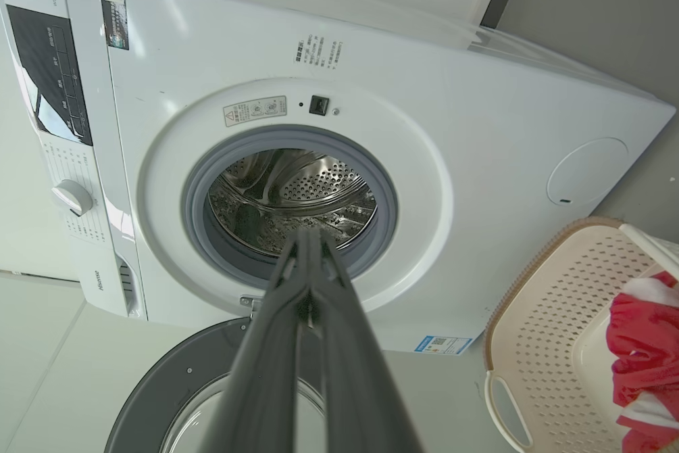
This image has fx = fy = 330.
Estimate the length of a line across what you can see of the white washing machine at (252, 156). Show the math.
Actual span ≈ 80.8 cm
Edges: (38, 133), (605, 194)
Span in pixels = √((605 − 38)² + (194 − 133)²) = 570 px
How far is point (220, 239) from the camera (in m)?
0.604
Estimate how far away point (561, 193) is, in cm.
48.0
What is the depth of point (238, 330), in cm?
61.1
